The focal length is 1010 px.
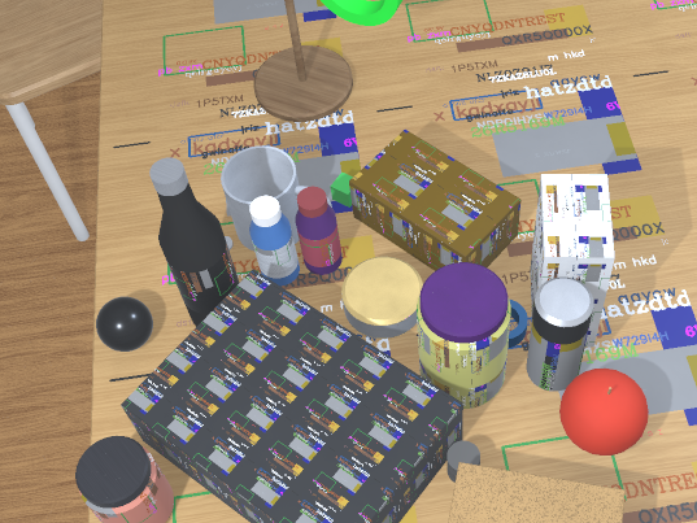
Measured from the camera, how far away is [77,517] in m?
1.898

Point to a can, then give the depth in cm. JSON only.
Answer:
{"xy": [558, 332], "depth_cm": 89.5}

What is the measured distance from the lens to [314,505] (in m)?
0.862

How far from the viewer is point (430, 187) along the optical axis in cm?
106.8

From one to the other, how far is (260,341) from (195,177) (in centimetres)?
30.4

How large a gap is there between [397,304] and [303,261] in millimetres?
137

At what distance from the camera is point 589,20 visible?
4.213ft

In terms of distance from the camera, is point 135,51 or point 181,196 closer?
point 181,196

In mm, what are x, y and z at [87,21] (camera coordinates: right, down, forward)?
(-502, -463, 1985)

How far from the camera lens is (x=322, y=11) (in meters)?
1.333

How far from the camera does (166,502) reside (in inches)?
36.79

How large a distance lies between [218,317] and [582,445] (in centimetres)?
36.6

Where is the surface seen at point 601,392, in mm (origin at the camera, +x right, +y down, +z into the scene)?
(231, 120, 905)

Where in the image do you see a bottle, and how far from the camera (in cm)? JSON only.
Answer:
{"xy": [273, 242], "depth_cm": 102.8}

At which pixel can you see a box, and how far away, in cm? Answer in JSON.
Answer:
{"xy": [434, 205], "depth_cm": 105.4}

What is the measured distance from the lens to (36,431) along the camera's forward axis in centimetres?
200.8

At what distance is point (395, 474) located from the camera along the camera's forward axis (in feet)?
2.859

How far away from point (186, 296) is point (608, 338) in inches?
16.97
